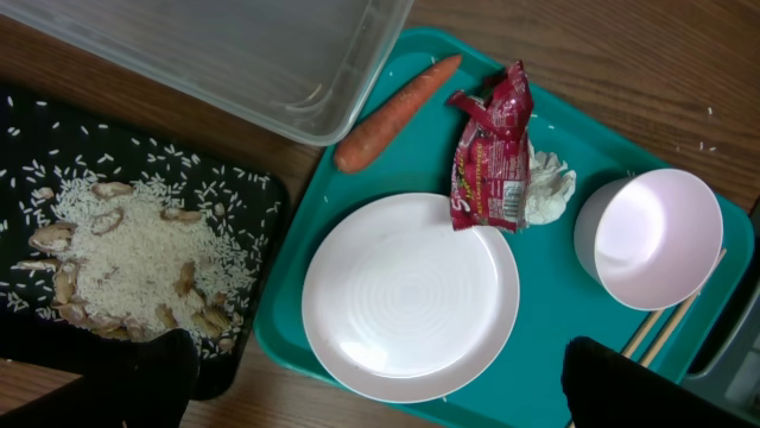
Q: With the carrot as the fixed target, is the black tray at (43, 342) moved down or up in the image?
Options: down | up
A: up
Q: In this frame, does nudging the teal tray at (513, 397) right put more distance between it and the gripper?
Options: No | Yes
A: Yes
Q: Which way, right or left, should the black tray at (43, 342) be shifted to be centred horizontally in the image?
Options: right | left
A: right
